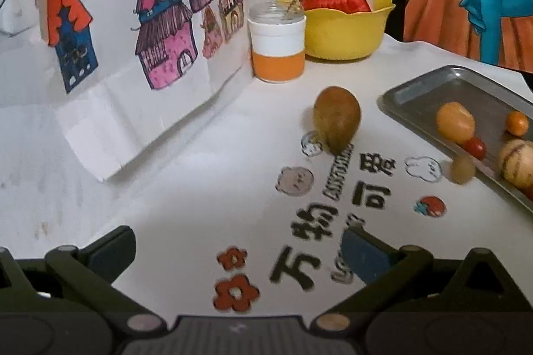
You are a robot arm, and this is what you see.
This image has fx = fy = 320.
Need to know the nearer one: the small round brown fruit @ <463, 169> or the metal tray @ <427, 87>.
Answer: The small round brown fruit is in front.
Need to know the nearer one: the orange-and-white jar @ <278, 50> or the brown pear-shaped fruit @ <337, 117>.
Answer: The brown pear-shaped fruit is in front.
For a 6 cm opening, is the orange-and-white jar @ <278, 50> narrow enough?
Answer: No
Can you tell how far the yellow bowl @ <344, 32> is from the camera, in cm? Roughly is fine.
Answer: Somewhere near 45 cm.
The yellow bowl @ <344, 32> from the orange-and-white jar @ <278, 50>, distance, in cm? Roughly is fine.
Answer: ~12 cm
